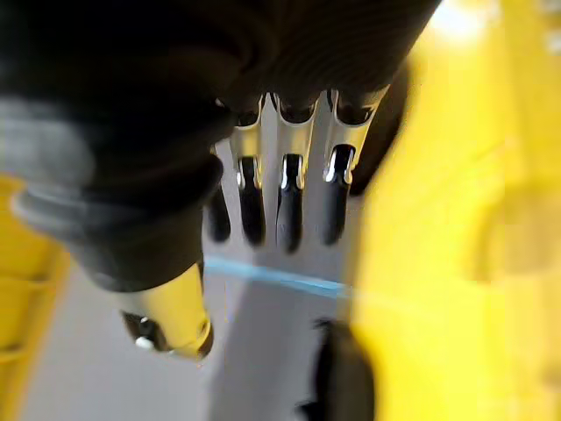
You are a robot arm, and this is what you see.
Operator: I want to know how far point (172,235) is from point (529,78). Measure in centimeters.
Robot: About 20.4 centimeters, straight-line.
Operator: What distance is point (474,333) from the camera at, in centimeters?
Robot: Estimated at 14.5 centimeters.
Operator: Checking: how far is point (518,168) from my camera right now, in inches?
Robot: The camera is 5.4 inches from point (518,168).
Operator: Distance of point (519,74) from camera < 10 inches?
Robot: yes
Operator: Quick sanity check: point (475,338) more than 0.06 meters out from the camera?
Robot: yes
